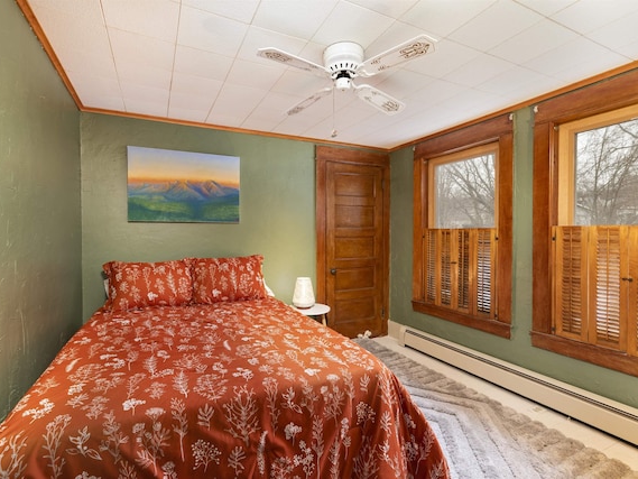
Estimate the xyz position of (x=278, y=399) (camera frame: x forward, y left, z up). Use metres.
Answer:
(1.31, 0.17, -0.65)

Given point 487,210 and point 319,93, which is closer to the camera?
point 319,93

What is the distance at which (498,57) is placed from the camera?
1977 mm

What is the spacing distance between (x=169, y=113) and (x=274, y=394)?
2.59 metres

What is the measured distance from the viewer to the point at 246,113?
2.85m

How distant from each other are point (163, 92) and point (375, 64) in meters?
1.67

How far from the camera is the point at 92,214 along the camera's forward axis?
275cm

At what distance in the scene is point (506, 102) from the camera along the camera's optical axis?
2676 mm

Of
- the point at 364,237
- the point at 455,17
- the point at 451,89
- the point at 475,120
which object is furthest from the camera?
the point at 364,237

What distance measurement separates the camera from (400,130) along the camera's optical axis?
3360 millimetres

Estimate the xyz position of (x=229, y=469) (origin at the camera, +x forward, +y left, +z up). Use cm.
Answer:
(118, 33, -85)

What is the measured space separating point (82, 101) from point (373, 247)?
325 cm

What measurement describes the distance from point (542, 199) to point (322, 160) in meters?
2.13

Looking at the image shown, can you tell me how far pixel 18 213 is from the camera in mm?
1496

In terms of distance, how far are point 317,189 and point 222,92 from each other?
1.57 m

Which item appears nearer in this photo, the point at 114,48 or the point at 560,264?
the point at 114,48

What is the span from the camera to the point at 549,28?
1707mm

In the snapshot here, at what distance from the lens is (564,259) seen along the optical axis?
2.44 metres

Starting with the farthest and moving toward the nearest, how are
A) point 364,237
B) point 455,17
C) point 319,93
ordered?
point 364,237 > point 319,93 > point 455,17

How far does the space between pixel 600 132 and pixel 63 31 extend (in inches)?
135

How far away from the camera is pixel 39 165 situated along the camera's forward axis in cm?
176

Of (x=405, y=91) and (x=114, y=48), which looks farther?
(x=405, y=91)

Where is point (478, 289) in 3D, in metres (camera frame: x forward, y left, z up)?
(3.09, -1.48, -0.47)
